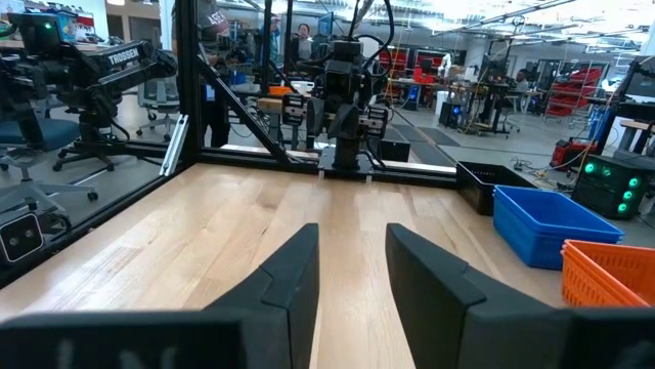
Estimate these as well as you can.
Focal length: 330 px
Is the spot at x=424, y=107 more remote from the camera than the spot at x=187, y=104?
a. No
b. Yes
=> b
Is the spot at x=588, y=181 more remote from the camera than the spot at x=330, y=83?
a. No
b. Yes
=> b
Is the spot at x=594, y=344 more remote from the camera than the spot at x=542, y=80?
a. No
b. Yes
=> a
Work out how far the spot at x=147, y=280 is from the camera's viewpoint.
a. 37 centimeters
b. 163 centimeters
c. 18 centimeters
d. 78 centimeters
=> a
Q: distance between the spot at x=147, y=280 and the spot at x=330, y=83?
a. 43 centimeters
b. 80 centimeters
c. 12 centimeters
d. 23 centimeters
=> a
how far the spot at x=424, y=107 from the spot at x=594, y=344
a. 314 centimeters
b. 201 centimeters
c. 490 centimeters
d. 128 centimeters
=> c
